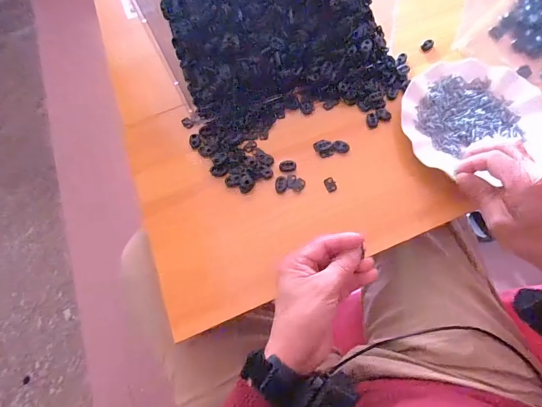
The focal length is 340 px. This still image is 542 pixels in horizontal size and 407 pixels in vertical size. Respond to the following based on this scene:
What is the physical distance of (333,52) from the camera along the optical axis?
451mm

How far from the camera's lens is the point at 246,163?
446 millimetres

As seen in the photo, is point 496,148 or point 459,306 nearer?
point 496,148

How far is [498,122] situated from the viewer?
1.364 feet

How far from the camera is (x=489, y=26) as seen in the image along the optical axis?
1.560 feet

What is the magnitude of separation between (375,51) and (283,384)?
416 mm

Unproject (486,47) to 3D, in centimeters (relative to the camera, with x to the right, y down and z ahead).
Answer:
(32.1, -23.2, 46.6)

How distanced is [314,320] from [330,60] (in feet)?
1.110

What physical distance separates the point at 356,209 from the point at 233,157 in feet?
0.569

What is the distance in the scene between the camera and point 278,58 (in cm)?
45.5

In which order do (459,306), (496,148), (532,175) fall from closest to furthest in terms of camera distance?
(532,175), (496,148), (459,306)

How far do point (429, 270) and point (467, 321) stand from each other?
2.87 inches

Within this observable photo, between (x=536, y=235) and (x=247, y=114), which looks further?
(x=247, y=114)

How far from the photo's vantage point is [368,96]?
0.454m

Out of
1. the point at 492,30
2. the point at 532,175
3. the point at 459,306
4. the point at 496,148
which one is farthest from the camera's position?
the point at 492,30

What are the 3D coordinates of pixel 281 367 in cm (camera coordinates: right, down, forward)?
(1.0, 13.7, 29.8)

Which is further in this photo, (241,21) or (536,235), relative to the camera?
(241,21)

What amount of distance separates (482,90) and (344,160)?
214mm

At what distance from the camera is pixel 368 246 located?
0.385m

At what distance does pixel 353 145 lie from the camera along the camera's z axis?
1.451ft

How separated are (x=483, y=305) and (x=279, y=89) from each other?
1.256ft

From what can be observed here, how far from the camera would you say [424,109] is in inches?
16.90

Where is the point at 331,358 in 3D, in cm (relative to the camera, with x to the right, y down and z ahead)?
(8.4, 20.8, 47.0)
